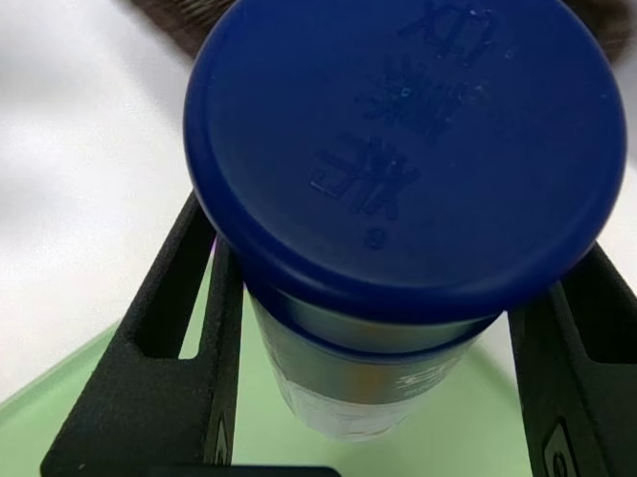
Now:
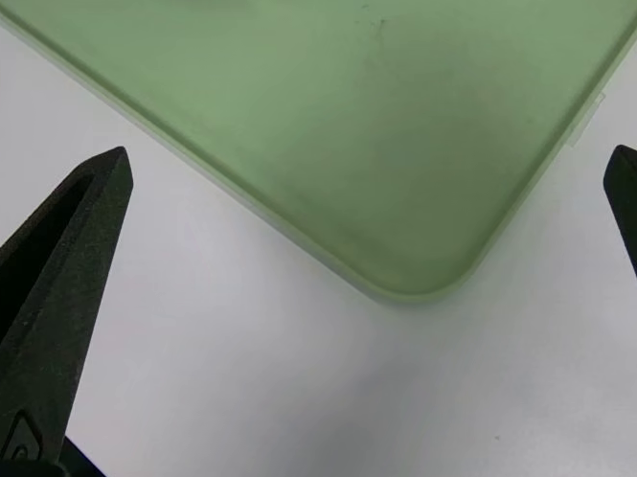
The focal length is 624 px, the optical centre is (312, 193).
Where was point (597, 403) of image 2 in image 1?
out of view
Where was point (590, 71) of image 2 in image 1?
out of view
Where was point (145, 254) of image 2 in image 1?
out of view
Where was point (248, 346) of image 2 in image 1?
out of view
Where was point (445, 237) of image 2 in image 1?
out of view
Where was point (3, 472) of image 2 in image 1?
on the gripper
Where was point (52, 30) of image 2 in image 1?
out of view
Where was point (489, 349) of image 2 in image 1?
out of view
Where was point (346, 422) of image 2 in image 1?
out of view
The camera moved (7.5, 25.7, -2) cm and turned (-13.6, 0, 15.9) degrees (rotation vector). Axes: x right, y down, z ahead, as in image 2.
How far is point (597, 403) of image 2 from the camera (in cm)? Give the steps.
Same point in image 1: out of view, so can't triangulate
Depth by eye ≈ 26.0 cm
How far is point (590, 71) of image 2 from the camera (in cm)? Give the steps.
Same point in image 1: out of view, so can't triangulate
Depth by eye ≈ 29.6 cm
